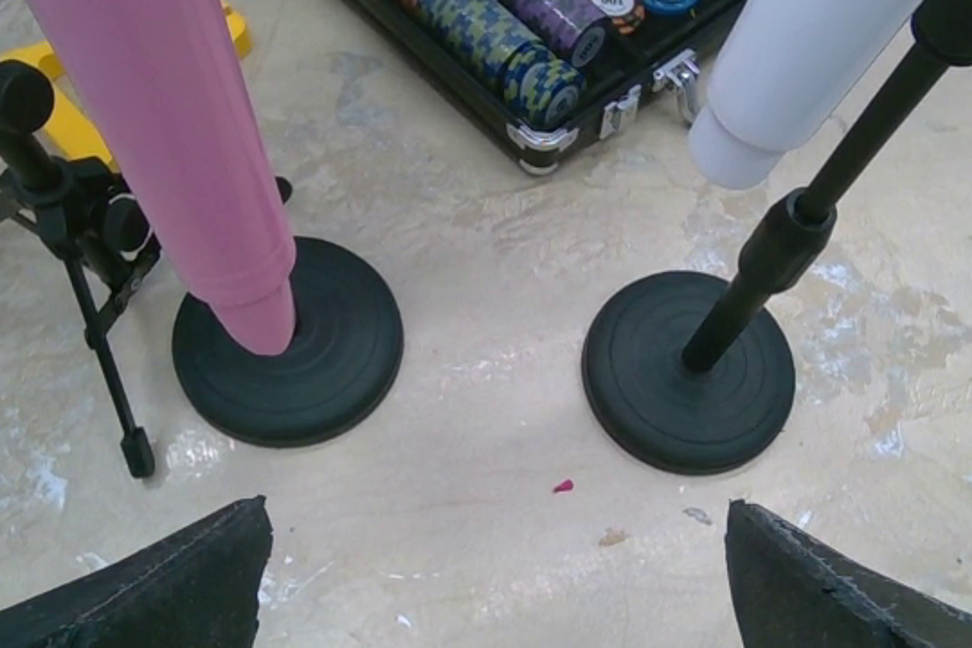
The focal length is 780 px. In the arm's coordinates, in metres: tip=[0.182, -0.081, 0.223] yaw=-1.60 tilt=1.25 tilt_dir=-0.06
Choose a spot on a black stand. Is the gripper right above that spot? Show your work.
Black stand: pixel (688, 375)
Where the gripper would land: (471, 629)
Gap right in the picture ~ 0.104 m
Gap up in the picture ~ 0.121 m
Picture right, in the arm's axes = (cos(yaw), sin(yaw)) = (cos(-1.60), sin(-1.60)) = (-0.029, -1.000)
Picture up, in the arm's axes = (-sin(yaw), cos(yaw)) = (1.000, -0.029)
Move = gap right * picture right + gap up * picture up = 0.104 * (-0.029, -1.000) + 0.121 * (1.000, -0.029) = (0.118, -0.108) m
New position = tip + move = (0.182, -0.081) + (0.118, -0.108) = (0.300, -0.189) m
Length of the move = sqrt(0.118**2 + (-0.108)**2) = 0.160 m
Lined up (within 0.02 m)? 0.160 >= 0.02, so no
